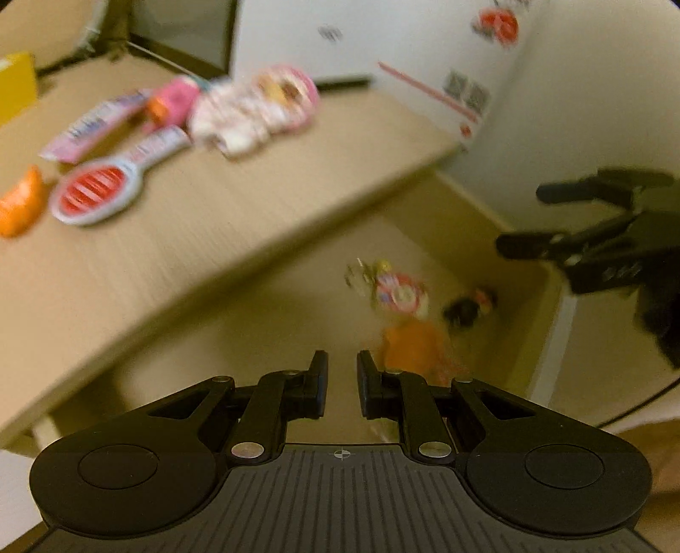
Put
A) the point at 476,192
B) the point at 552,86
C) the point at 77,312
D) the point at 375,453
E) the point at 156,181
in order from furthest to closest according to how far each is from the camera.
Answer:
the point at 476,192, the point at 552,86, the point at 156,181, the point at 77,312, the point at 375,453

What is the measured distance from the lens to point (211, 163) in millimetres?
177

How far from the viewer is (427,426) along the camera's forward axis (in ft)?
0.232

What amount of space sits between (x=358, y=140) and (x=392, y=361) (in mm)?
185

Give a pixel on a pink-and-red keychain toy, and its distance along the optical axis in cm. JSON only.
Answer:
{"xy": [398, 291], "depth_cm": 30.4}

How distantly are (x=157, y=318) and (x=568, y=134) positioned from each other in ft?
1.199

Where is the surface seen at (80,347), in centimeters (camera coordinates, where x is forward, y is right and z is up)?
(9.9, -10.9, -2.2)

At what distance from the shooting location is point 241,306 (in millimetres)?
266

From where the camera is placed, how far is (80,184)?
0.140m

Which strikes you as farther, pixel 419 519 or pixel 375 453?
pixel 375 453

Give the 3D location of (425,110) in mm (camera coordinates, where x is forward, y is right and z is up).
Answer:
(300, 92, 201)

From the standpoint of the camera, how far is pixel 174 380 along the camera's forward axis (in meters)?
0.215

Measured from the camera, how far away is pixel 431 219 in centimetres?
33.9

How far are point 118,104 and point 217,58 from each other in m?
0.093

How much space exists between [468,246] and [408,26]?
25.2cm

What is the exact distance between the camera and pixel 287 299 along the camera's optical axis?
0.925ft

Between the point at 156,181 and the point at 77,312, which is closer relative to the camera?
the point at 77,312

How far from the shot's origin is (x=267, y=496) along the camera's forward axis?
48mm
